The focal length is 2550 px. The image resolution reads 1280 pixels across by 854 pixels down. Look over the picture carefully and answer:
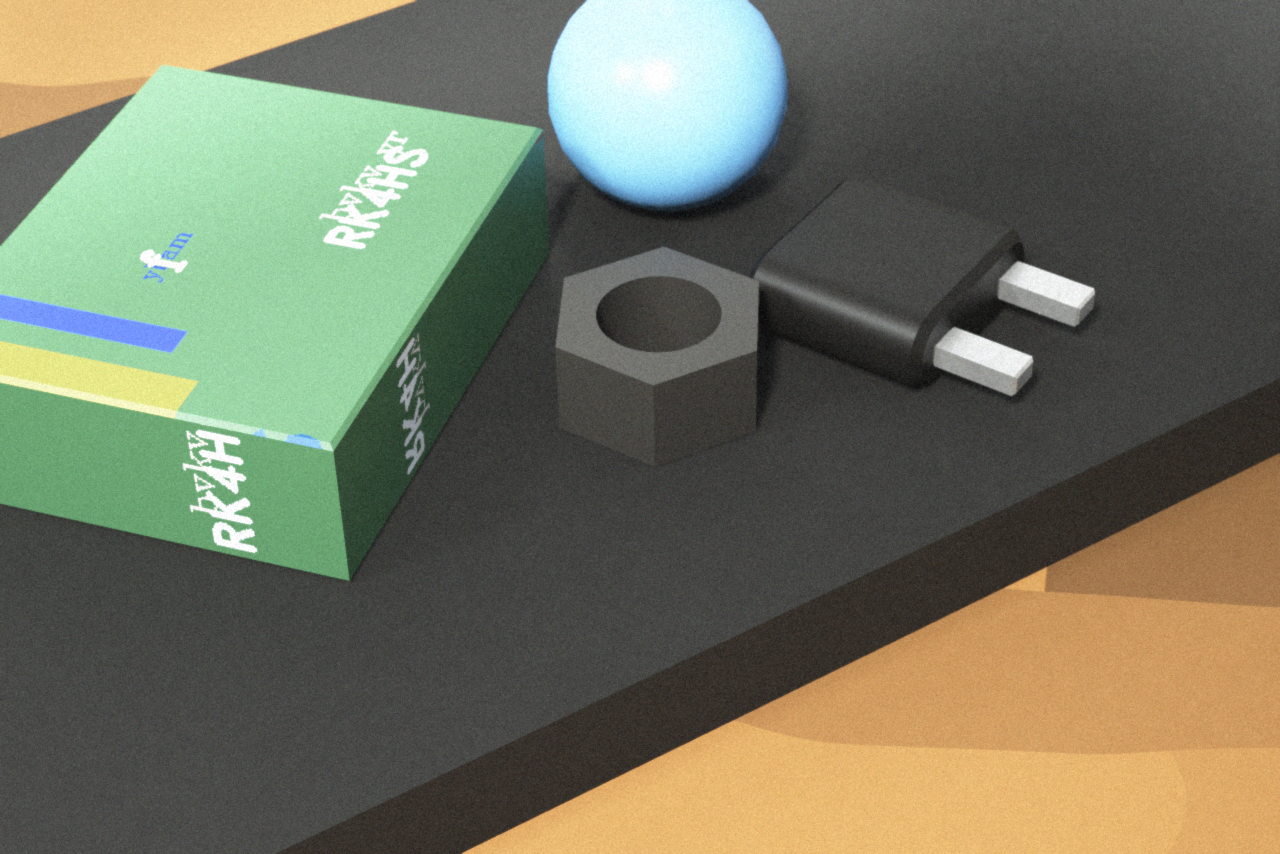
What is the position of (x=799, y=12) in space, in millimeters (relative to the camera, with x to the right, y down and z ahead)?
(32, -84, 517)

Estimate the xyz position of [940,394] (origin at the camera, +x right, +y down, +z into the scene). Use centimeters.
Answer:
(5.0, -0.5, 42.2)

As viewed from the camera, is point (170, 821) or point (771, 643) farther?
point (771, 643)

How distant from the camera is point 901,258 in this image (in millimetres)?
426

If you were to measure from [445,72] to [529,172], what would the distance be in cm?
7.5

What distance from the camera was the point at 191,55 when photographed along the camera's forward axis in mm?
543

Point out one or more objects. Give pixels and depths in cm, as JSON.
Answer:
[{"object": "ball", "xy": [667, 98], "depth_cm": 43.4}, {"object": "box", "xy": [258, 312], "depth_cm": 39.7}]

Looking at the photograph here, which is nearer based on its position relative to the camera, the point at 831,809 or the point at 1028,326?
the point at 831,809

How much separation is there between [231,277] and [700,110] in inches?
3.42

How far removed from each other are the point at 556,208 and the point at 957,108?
0.270 feet

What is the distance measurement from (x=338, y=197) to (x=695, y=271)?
60 millimetres

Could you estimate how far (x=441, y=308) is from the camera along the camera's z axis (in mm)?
405

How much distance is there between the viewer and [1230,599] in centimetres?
40.9

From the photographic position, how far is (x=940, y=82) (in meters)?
0.50

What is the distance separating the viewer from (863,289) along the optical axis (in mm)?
419

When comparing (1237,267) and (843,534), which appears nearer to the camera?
(843,534)

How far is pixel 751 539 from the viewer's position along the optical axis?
0.40 m

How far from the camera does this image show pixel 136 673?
14.77 inches
